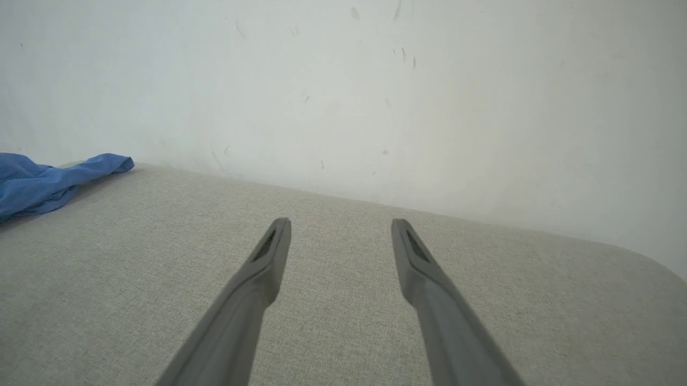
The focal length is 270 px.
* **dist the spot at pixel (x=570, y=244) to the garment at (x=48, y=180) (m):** 0.740
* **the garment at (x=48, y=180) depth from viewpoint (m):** 0.348
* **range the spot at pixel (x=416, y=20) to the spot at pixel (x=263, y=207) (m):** 0.342
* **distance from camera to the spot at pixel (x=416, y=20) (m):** 0.366
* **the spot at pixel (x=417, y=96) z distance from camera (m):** 0.420
